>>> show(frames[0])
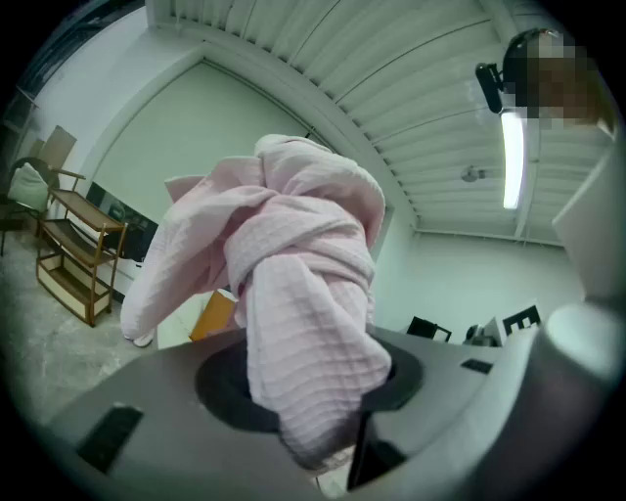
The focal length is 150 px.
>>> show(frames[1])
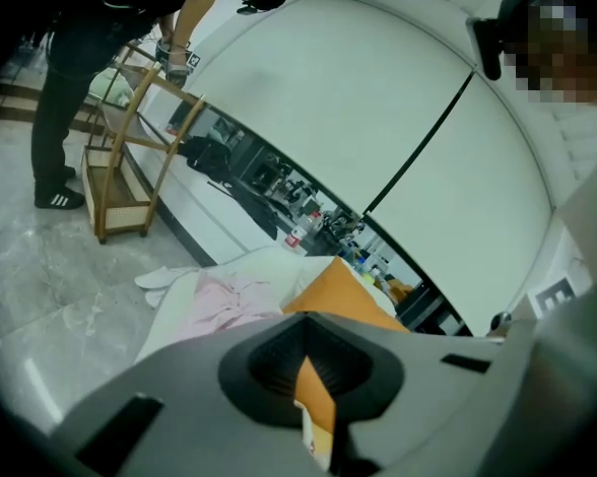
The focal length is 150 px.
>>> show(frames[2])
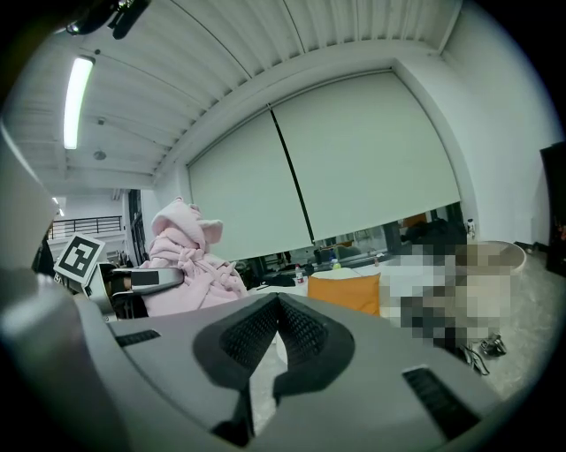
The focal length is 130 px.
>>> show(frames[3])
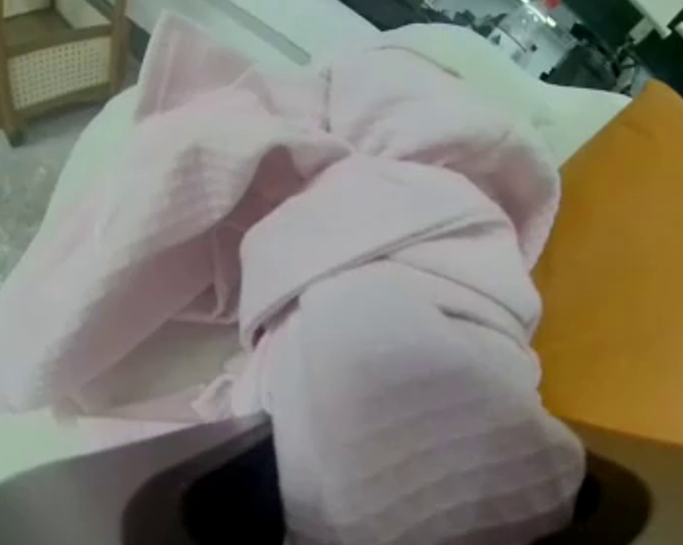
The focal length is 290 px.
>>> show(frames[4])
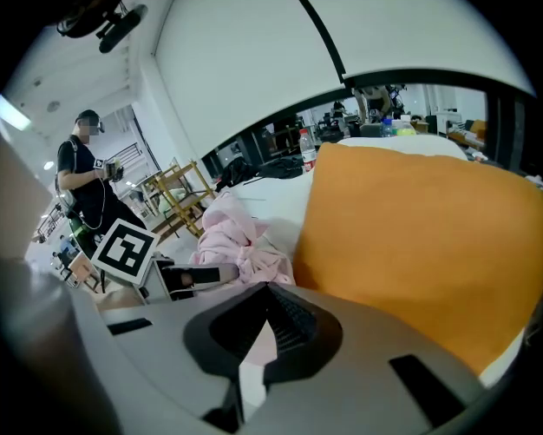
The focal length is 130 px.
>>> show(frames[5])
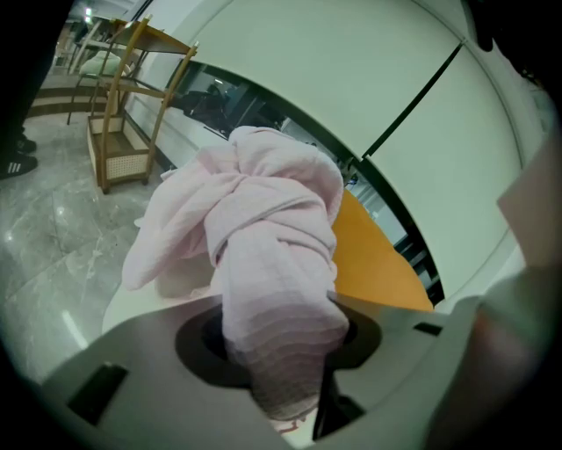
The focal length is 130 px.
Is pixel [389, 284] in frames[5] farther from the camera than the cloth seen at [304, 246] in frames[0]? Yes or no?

Yes

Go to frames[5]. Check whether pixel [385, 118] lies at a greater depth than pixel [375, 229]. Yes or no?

Yes

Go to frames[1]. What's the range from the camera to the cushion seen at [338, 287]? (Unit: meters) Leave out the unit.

0.39

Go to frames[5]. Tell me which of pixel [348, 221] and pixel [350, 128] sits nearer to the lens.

pixel [348, 221]

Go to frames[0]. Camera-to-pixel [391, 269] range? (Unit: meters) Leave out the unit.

2.31

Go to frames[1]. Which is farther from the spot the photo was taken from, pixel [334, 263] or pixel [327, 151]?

pixel [327, 151]

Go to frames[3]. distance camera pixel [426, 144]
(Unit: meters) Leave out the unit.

0.10

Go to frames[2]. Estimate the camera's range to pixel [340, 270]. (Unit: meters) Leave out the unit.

0.96

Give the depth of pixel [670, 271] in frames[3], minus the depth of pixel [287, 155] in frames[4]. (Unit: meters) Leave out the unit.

-0.88

